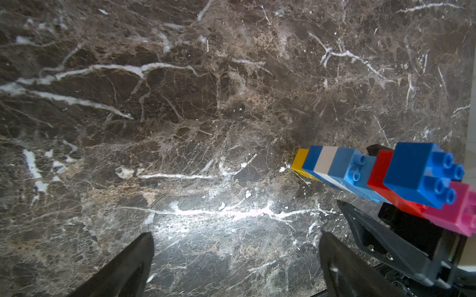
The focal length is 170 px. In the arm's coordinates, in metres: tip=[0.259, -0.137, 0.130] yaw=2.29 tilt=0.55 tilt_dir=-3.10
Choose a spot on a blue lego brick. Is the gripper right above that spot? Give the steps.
Blue lego brick: at (422, 170)
Going straight down, the gripper lands at: (201, 187)
Offset right in the picture ≈ 0.114 m
Offset up in the picture ≈ 0.036 m
Picture right, in the arm's axes = (cos(yaw), sin(yaw)) = (cos(2.29), sin(2.29)) = (-0.659, 0.752)
Picture up, in the arm's axes = (-sin(yaw), cos(yaw)) = (-0.752, -0.659)
Move = offset right * picture right + offset up * picture up = 0.114 * (-0.659, 0.752) + 0.036 * (-0.752, -0.659) = (-0.102, 0.062) m
Goal = tip + move = (0.259, -0.137) + (-0.102, 0.062) = (0.157, -0.075) m
Length of the move = sqrt((-0.102)^2 + 0.062^2) = 0.119 m
Lined up (within 0.02 m)? 0.119 >= 0.02, so no
